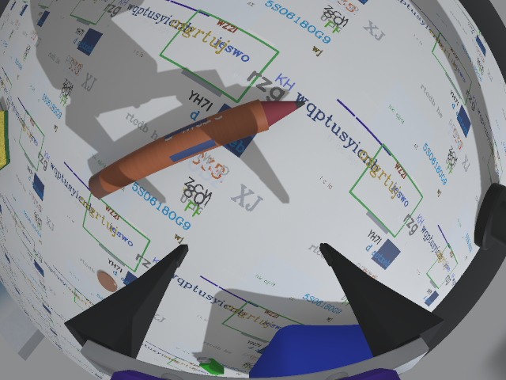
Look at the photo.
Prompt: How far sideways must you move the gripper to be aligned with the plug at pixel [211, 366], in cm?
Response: left 4.8cm

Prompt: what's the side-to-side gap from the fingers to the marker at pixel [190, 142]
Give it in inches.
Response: left 1.3in

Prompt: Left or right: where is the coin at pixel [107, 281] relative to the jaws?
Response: left

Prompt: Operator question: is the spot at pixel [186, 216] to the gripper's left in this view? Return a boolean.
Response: true

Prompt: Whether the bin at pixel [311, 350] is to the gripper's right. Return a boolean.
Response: true

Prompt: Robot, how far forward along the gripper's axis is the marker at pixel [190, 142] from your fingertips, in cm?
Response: 0.5cm

